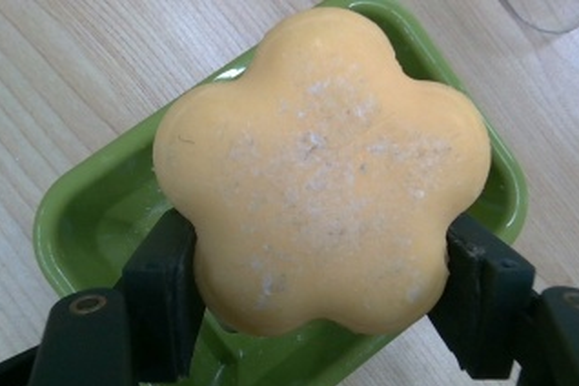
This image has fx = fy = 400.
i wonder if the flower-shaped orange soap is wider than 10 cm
no
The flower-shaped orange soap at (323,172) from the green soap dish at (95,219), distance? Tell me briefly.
They're about 8.1 cm apart.
